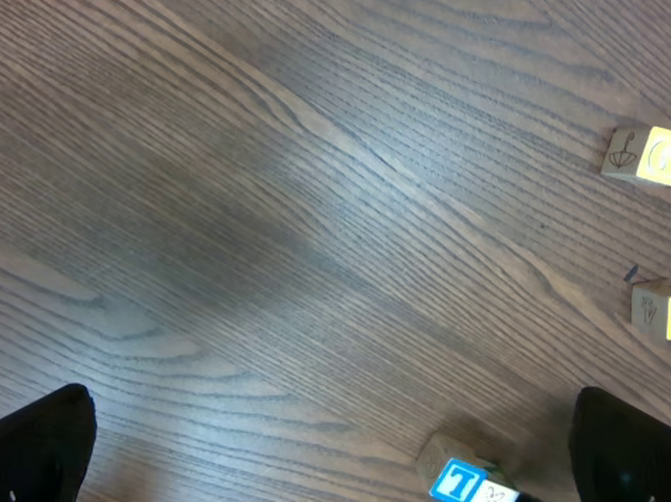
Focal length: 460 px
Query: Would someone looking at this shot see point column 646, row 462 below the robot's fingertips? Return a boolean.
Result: true
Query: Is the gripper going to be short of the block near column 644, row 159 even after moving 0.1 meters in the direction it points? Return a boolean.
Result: true
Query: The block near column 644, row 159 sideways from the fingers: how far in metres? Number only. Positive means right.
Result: 0.188
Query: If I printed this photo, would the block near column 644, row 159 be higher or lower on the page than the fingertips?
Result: higher
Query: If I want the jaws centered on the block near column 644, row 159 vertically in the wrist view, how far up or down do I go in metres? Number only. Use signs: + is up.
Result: 0.003
